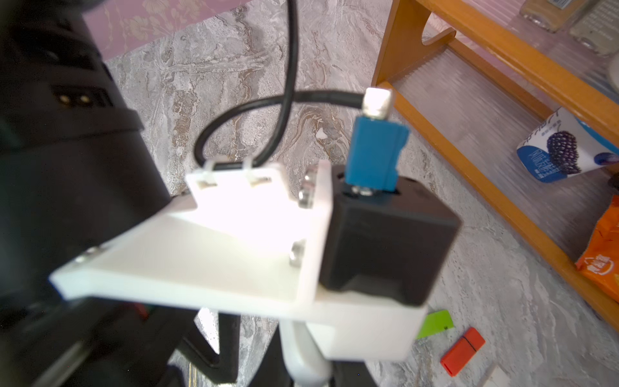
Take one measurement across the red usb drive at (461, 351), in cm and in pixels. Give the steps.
True size ≈ 5.5 cm
Edge pixels: (445, 370), (479, 333)
Size in the image = sqrt((479 - 445)^2 + (370 - 333)^2) = 50 px
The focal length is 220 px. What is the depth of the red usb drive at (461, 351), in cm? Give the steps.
Distance = focal length * true size / size in the image = 220 * 5.5 / 50 = 24.2 cm
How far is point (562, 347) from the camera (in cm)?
24.8
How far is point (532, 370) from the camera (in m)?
0.24
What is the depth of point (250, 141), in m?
0.36
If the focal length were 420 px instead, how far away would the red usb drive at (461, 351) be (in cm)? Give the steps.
Distance = focal length * true size / size in the image = 420 * 5.5 / 50 = 46.2 cm
